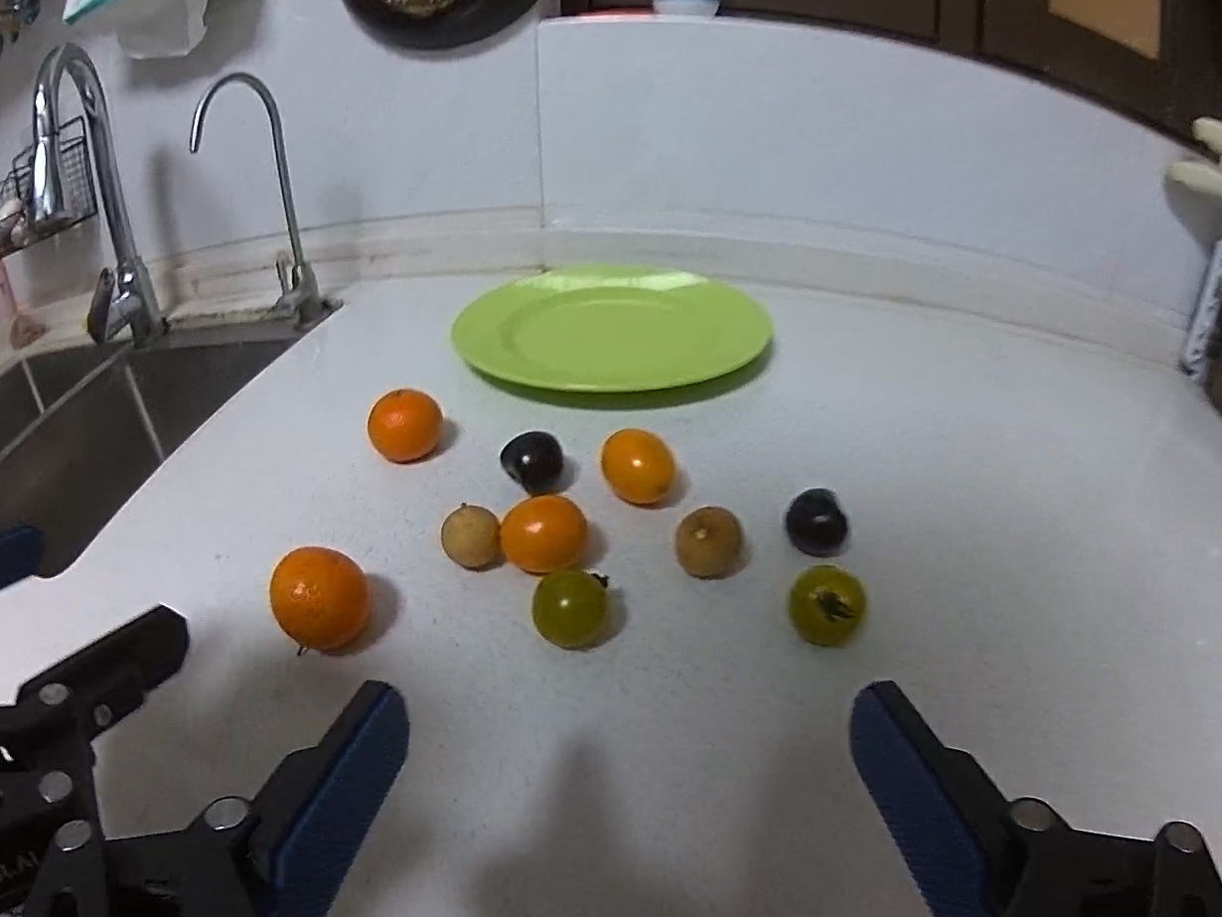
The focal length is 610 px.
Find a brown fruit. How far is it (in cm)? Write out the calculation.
Location: (472, 536)
Endpoints: (466, 505), (475, 570)
Size in pixels = √((475 − 466)² + (570 − 505)²) = 66 px
Physical size ≈ 2.6 cm
Depth = focal length × physical size / size in pixels = 610 × 2.6 / 66 = 24.0 cm
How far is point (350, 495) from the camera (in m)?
0.288
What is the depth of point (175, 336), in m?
0.537
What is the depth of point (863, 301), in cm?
50.3
